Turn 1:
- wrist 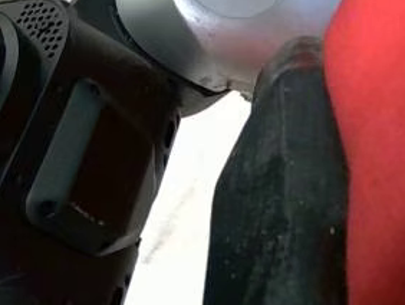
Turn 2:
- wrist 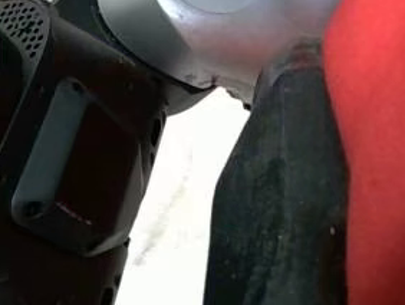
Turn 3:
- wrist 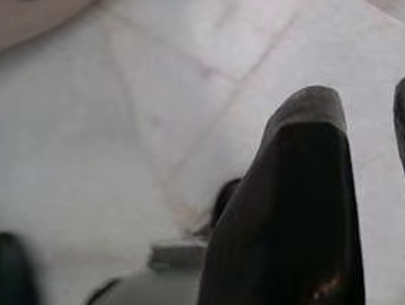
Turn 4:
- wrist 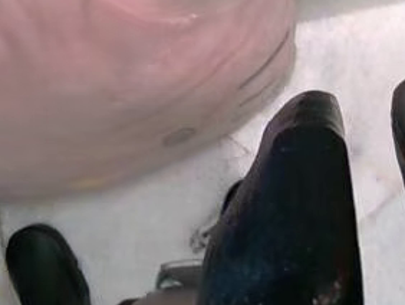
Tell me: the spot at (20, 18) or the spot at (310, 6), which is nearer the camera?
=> spot at (20, 18)
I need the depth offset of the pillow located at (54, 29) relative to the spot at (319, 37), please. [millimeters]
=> -260
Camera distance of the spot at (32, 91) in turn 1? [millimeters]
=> 163
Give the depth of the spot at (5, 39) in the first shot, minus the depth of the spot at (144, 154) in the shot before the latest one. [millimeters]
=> -483
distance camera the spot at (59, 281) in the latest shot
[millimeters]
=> 650
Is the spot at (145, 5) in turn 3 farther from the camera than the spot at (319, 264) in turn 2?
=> yes
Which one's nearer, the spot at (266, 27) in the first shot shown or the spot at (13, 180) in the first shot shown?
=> spot at (13, 180) in the first shot shown
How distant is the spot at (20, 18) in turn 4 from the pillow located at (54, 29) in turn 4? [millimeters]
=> 20
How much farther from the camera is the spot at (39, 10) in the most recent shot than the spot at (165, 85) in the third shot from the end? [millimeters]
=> 72
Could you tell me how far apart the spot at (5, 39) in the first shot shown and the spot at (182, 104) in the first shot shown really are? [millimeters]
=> 133
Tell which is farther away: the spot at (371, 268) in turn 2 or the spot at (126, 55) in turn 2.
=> spot at (126, 55) in turn 2
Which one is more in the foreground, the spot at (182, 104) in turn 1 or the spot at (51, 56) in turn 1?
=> spot at (51, 56) in turn 1
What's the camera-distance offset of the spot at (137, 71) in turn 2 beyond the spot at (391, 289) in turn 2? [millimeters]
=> 173
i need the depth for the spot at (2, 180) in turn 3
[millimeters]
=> 675
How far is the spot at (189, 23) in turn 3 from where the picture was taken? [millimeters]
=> 636
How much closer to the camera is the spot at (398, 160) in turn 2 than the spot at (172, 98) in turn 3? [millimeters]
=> 562
